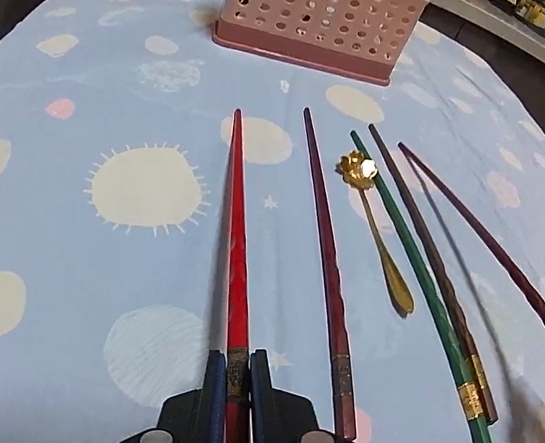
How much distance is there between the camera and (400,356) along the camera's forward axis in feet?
0.621

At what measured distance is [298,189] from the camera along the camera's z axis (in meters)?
0.248

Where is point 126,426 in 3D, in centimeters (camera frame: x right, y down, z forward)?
(-5.4, 7.7, 13.3)

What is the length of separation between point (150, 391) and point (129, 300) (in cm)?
4.2

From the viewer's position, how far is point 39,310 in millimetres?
151

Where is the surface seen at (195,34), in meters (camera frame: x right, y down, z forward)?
(-0.069, -0.179, 0.357)

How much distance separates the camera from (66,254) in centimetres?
17.4

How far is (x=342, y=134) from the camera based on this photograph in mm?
304

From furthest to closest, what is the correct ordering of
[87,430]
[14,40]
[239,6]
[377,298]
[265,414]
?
[239,6] → [14,40] → [377,298] → [87,430] → [265,414]

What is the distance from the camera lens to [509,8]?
3.375ft

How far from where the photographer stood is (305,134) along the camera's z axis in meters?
0.291

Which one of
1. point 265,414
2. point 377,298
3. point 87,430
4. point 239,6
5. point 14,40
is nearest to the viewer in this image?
point 265,414

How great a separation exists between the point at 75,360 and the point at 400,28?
0.382 metres

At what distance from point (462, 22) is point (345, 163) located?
0.814 meters

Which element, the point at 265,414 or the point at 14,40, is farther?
the point at 14,40

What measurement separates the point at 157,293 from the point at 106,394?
0.052m

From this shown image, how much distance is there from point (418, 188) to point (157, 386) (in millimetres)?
227

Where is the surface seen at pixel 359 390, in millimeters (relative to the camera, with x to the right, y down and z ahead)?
(40, 75, 171)

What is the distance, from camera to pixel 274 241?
0.215 metres

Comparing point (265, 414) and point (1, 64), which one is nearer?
point (265, 414)

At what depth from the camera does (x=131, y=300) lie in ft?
0.555

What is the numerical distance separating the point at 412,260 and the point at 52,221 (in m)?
0.201

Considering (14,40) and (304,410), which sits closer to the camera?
(304,410)
